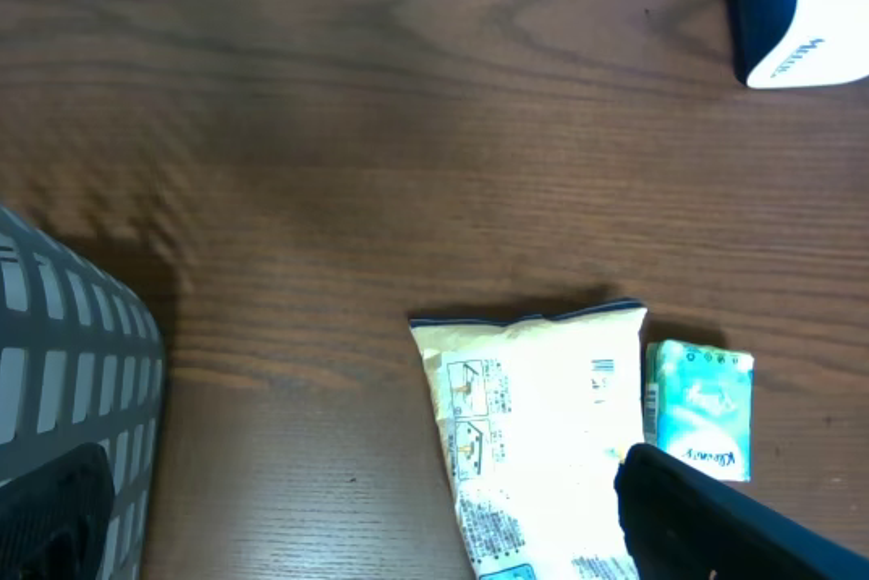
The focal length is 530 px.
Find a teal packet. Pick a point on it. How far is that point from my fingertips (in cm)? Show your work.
Where the fingertips would meet: at (355, 475), depth: about 9.5 cm
Teal packet: at (699, 376), depth: about 29.7 cm
Ahead = object depth - fingertip depth = 29.7 - 9.5 = 20.2 cm
Right of the fingertips: about 19.5 cm
Down from the fingertips: about 1.6 cm
Distance = sqrt(ahead^2 + right^2 + down^2) = sqrt(20.2^2 + 19.5^2 + 1.6^2) = 28.1 cm
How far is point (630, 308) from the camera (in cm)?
29.7
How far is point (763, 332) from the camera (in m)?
0.331
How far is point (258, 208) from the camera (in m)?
0.342
